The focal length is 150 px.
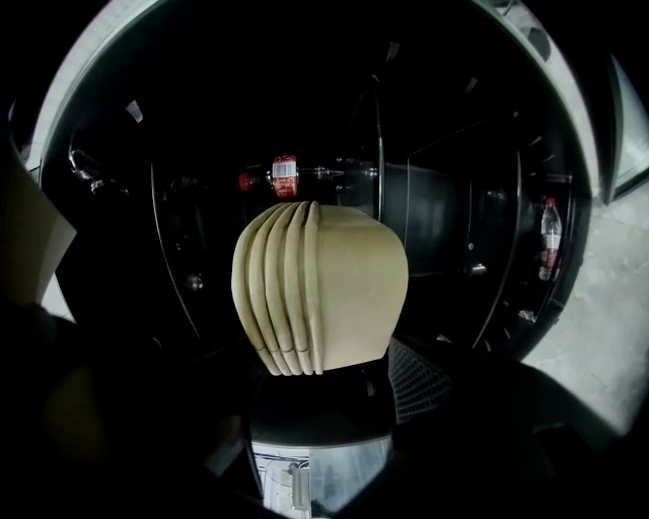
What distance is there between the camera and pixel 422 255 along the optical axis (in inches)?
14.66

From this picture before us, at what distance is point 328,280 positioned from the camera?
64 millimetres

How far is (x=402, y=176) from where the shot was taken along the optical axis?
301 millimetres

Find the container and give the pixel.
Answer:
[320, 289]

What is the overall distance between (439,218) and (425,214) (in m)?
0.05

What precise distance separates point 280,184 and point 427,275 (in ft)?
1.44

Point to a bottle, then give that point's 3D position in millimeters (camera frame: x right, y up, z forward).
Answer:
(288, 177), at (-54, 114, 201)

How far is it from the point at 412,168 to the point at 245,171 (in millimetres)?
341

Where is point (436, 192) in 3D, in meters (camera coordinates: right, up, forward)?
(0.276, 0.164, 0.318)

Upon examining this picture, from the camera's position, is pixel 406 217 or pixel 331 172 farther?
pixel 406 217

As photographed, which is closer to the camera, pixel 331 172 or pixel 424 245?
pixel 331 172

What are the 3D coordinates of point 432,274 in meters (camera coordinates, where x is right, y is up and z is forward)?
(0.312, -0.049, 0.397)

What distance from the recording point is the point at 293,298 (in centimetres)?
6.2

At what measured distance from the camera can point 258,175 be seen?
211mm

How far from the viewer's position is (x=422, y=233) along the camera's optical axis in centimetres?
35.0

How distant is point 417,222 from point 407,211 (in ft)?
0.14

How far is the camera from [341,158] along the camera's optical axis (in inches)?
8.35

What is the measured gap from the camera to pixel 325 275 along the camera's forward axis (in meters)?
0.06
